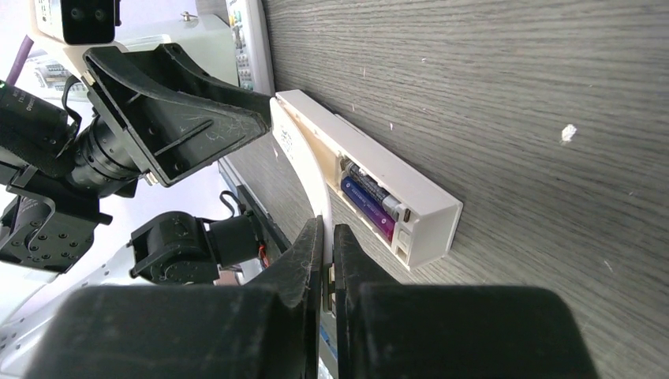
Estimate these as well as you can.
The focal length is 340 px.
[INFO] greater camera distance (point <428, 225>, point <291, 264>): point <428, 225>
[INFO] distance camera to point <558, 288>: 0.106 meters
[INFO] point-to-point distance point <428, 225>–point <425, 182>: 0.022 meters
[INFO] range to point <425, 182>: 0.143 meters
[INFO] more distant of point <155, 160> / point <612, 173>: point <155, 160>
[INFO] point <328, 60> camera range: 0.200 meters
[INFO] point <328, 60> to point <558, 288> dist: 0.161 meters
